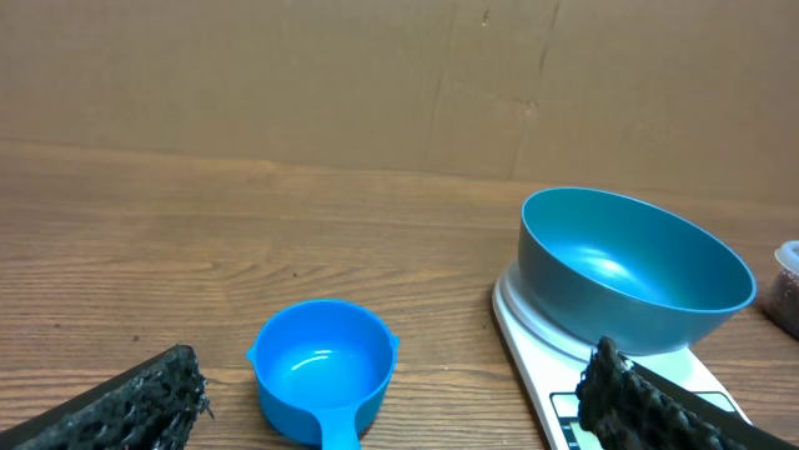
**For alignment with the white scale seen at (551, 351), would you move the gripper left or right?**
right

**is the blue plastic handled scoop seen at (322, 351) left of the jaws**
Yes.

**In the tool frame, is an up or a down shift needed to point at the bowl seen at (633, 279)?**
down

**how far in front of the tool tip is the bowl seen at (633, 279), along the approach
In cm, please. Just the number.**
24.2

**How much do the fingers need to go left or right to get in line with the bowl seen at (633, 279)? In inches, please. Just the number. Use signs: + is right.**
8.4

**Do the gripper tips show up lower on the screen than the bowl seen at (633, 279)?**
Yes.

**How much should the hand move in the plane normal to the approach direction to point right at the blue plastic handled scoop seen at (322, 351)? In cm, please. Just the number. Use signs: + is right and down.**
(-5.6, 13.5)

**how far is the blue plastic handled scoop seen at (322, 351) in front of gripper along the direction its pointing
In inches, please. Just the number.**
5.9

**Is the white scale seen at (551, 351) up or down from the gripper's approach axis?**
down

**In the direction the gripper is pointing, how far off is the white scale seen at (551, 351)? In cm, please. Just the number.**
16.3

